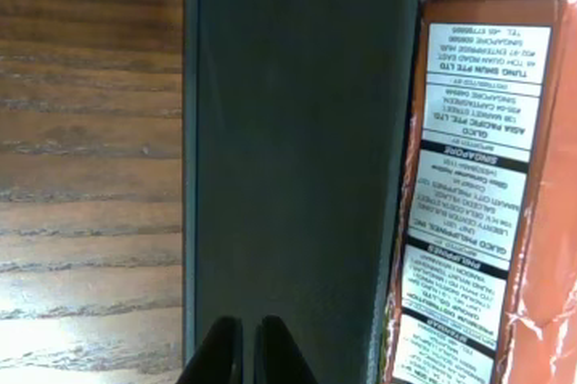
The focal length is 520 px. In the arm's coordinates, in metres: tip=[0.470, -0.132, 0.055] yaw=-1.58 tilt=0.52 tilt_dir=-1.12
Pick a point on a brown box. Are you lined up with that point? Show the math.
Brown box: at (556, 68)
Going straight down, the gripper lands at: (140, 228)
Error right in the picture ≈ 0.033 m
Error up in the picture ≈ 0.051 m
Picture right, in the arm's axes = (cos(yaw), sin(yaw)) = (cos(-1.58), sin(-1.58)) = (-0.009, -1.000)
Picture up, in the arm's axes = (-sin(yaw), cos(yaw)) = (1.000, -0.009)
Move = error right × picture right + error up × picture up = 0.033 × (-0.009, -1.000) + 0.051 × (1.000, -0.009) = (0.051, -0.033) m
Target = tip + move = (0.470, -0.132) + (0.051, -0.033) = (0.521, -0.165) m
Distance to move = √(0.051² + (-0.033)²) = 0.061 m
Lined up (within 0.02 m)? 0.061 ≥ 0.02, so no
